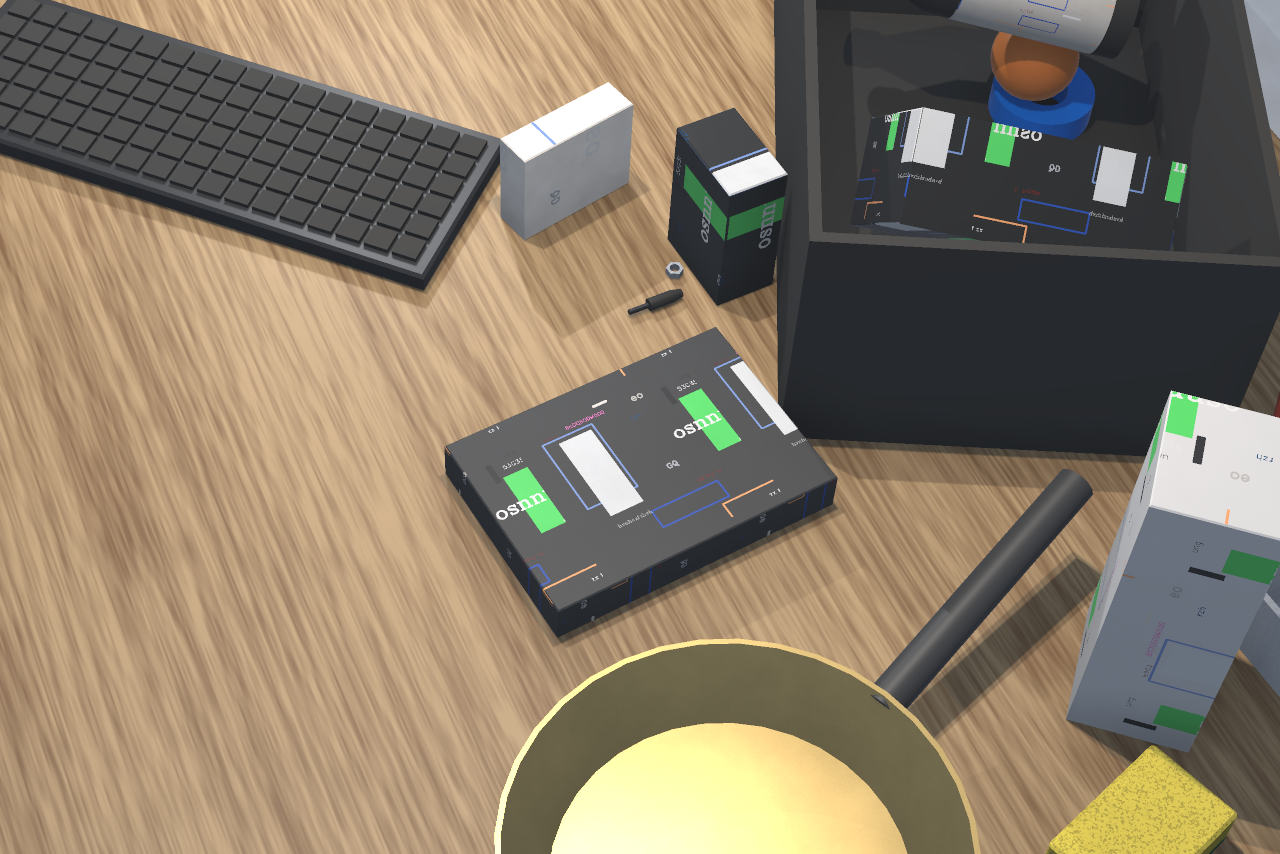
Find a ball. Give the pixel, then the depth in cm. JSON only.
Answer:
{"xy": [1032, 67], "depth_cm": 141.7}

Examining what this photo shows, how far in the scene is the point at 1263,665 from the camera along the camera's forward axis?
121.2 centimetres

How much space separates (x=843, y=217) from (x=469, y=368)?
0.266 metres

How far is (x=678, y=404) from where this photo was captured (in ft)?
4.199

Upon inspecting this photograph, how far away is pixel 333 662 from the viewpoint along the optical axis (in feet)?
3.919

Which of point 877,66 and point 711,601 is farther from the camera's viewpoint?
point 877,66

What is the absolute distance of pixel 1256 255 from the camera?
4.026 ft

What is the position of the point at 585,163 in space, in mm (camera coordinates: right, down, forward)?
(-34, -164, 1377)

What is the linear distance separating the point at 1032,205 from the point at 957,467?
164 millimetres

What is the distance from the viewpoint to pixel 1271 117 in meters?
2.520

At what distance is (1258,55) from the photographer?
8.475 ft

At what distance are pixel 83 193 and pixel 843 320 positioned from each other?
50.3cm

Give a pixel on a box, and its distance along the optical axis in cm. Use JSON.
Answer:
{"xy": [1011, 185], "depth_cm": 122.8}

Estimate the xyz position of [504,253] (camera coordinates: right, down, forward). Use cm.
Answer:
(-8.5, -10.8, 138.2)

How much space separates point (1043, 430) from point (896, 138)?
0.192 meters

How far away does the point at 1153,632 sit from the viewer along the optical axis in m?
1.112

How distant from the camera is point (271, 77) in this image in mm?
1445

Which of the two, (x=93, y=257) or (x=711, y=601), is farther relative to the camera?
(x=93, y=257)

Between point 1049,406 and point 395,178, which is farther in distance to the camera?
point 395,178
